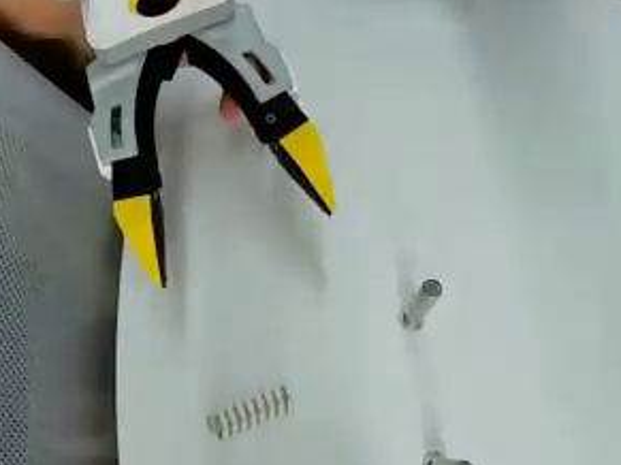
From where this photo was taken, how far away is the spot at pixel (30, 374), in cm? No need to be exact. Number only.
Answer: 25
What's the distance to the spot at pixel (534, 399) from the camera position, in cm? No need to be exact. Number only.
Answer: 25
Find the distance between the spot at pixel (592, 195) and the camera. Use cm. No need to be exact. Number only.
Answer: 32
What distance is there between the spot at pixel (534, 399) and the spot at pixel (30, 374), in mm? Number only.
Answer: 330
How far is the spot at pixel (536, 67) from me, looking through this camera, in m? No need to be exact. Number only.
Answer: 0.39
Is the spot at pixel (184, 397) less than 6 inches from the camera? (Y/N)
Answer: N
